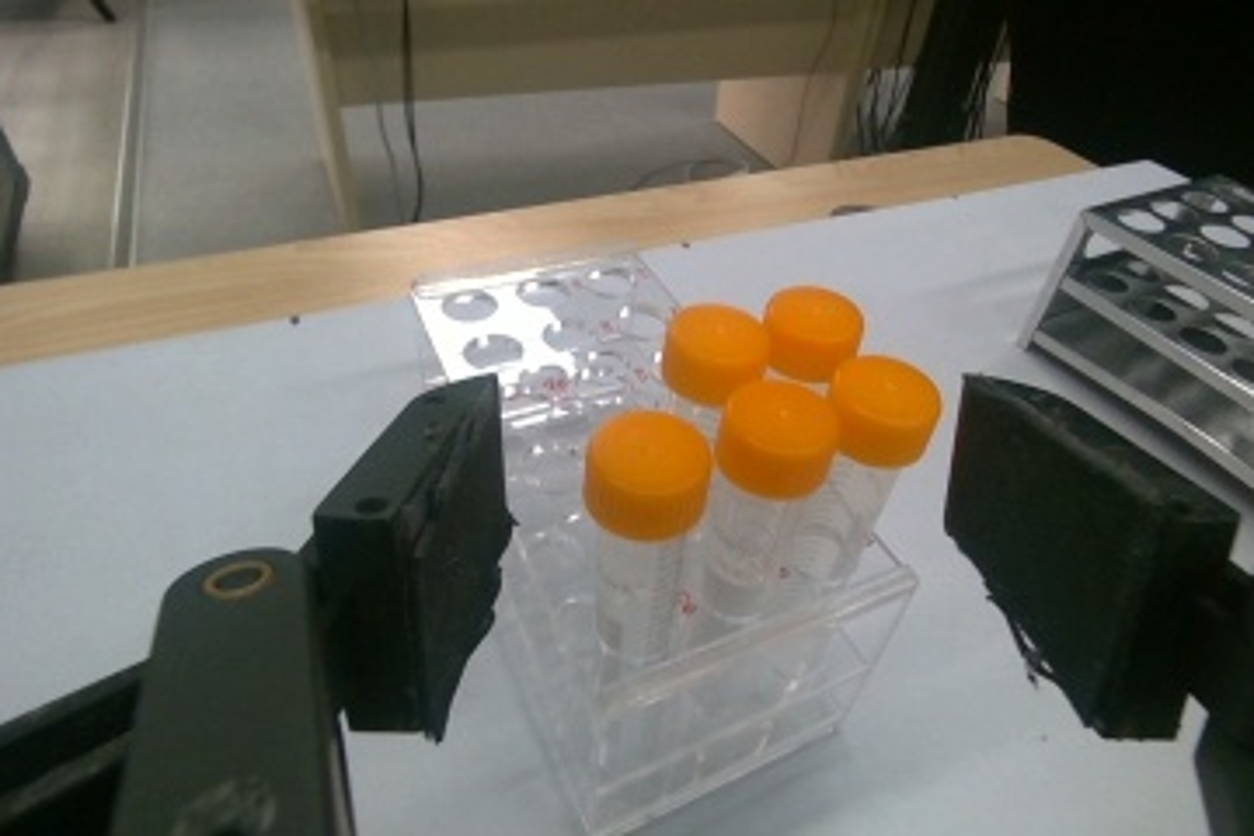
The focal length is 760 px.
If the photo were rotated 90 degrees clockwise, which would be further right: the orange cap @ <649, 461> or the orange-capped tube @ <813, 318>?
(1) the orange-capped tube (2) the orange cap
(1) the orange-capped tube
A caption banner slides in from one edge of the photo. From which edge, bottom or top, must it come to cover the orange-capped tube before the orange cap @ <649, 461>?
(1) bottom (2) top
(2) top
